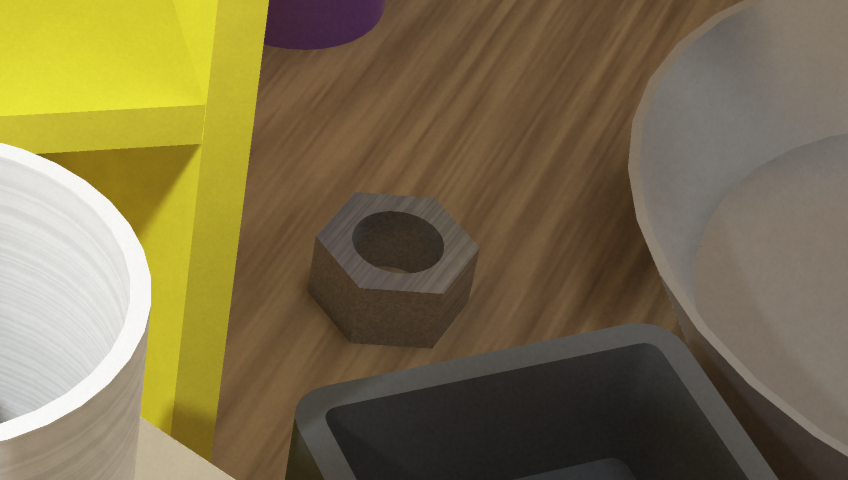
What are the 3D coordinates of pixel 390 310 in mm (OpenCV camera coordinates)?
(-9, 19, 630)

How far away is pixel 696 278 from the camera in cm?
67.2

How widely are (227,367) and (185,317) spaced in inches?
5.28

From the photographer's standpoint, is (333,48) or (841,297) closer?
(841,297)

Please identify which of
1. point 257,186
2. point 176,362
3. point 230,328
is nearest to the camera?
point 176,362

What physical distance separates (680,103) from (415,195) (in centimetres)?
8.0

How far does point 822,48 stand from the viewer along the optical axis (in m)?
0.724

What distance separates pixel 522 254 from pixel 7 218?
0.320 m

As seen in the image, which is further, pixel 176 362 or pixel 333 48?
pixel 333 48

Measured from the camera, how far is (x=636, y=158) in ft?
2.107

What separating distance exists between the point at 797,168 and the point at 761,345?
0.082 m

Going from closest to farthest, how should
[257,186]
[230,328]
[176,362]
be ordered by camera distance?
[176,362] < [230,328] < [257,186]

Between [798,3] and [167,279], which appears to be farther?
[798,3]

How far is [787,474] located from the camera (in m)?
0.615

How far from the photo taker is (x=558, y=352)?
58.2 centimetres

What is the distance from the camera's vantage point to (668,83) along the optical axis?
674mm

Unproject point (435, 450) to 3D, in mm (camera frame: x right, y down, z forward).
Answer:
(3, 51, 584)

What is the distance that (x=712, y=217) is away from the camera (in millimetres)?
693

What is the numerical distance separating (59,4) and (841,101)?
326 mm

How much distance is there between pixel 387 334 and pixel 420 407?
0.224 ft

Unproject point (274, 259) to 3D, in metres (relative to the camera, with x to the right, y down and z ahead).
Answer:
(-0.041, 0.005, 0.658)

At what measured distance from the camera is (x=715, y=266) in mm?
677

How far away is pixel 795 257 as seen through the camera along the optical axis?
26.98 inches
